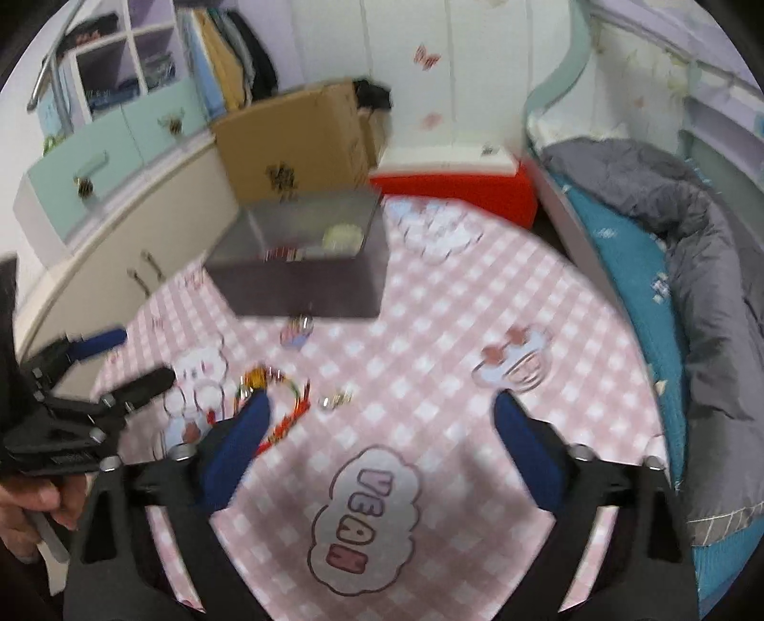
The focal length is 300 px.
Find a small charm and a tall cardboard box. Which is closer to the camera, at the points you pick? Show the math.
Small charm: pixel (295, 333), depth ≈ 23.8 cm
Tall cardboard box: pixel (285, 147), depth ≈ 80.7 cm
Depths: 23.8 < 80.7
Closer: small charm
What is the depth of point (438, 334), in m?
0.218
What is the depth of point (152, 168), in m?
0.660
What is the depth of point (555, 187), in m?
0.959
